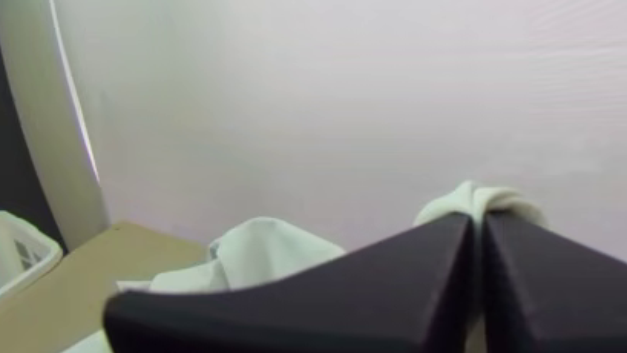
Q: Estimate how far from the lens the point at [137, 68] is.
A: Estimated at 90.5cm.
Q: Estimate how far from the lens the point at [319, 36] is.
A: Estimated at 62.1cm.
Q: Estimate how far from the lens the point at [193, 115] is.
A: Estimated at 84.3cm.
Q: Estimate how far from the lens the point at [62, 155] is.
A: Estimated at 135.1cm.
Q: Estimate how far from the lens the point at [403, 181] is.
A: Estimated at 63.5cm.
Q: Estimate how far from the lens the point at [367, 217] is.
A: Estimated at 69.8cm.
Q: what is distance of the point at [365, 273] to the camera
A: Approximately 6.5cm.
